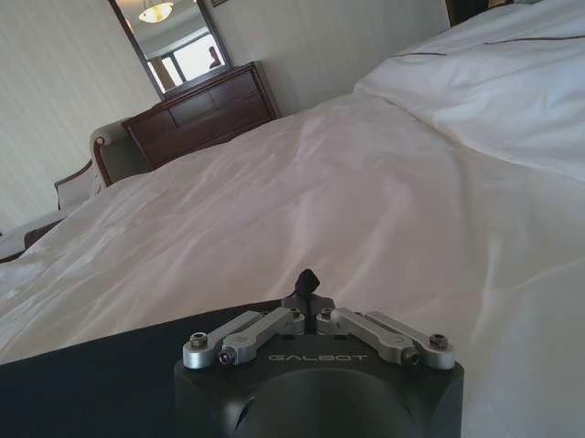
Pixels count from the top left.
Estimate the camera's range to the surface at column 422, row 115. I need it in meters. Reply in plain English.
The depth at the surface at column 422, row 115 is 0.64 m.
The surface at column 454, row 302 — depth in meters? Reply in plain English.
Along the camera's viewing axis, the surface at column 454, row 302 is 0.24 m out.
In terms of distance to the camera, which is greater: the surface at column 342, row 259 or the surface at column 64, row 155? Reply in plain English.
Between the surface at column 342, row 259 and the surface at column 64, row 155, the object deeper in the scene is the surface at column 64, row 155.
Under 1 m from the camera, the surface at column 45, row 54? Answer yes or no.
No
